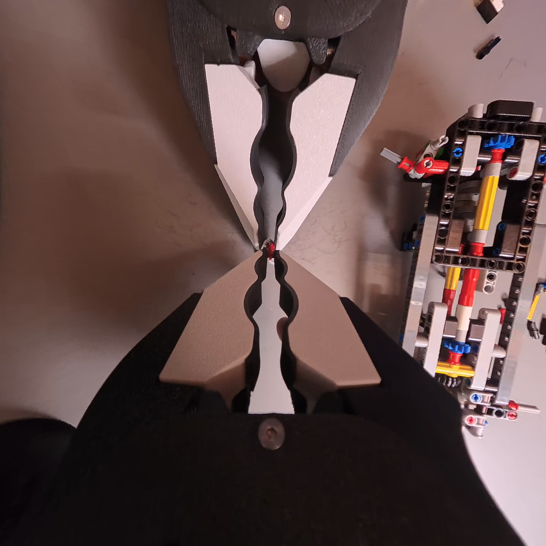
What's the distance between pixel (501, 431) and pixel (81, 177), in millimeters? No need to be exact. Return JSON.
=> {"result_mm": 409}
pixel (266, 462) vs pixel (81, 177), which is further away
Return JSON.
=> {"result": "pixel (81, 177)"}
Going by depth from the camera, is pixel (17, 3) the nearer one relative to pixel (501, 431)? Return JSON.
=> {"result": true}
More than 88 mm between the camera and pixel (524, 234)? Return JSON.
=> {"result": true}
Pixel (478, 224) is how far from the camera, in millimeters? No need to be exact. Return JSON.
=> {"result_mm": 143}
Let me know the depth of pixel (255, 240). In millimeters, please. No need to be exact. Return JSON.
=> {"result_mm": 157}
